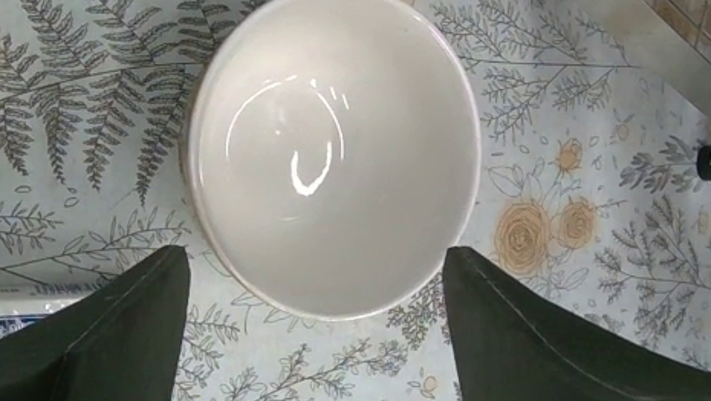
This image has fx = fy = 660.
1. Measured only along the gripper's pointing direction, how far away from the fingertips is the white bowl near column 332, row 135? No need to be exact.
About 5 inches.
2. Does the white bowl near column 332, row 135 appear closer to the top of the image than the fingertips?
Yes.
